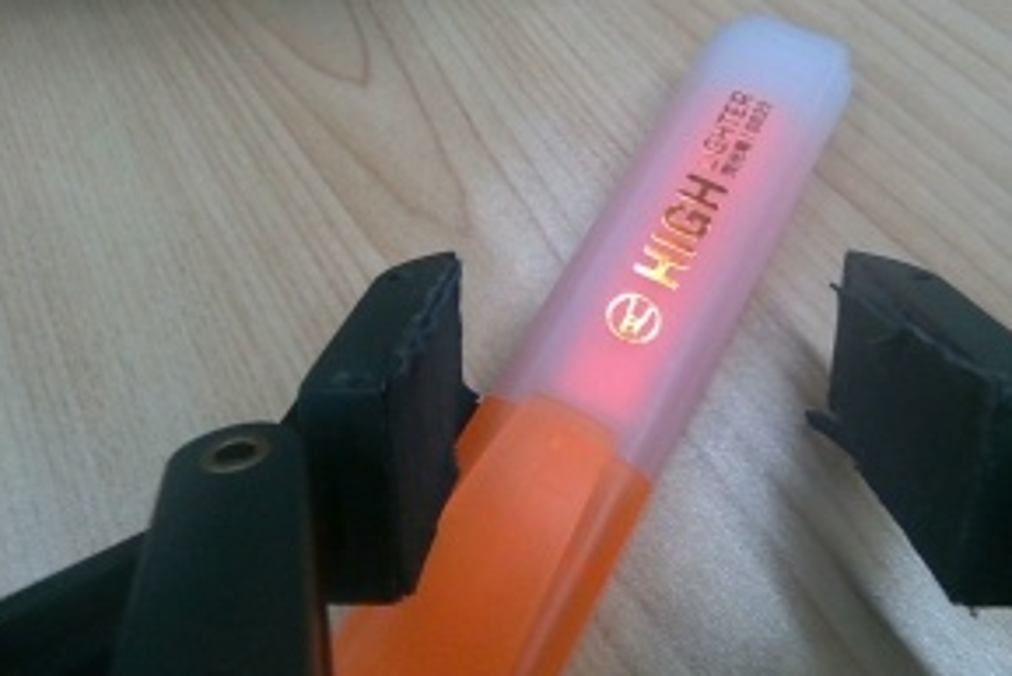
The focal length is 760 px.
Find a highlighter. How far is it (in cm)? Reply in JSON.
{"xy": [572, 432], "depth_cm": 9.4}
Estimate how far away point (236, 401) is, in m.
0.109
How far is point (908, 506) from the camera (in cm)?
7.8
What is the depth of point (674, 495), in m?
0.101
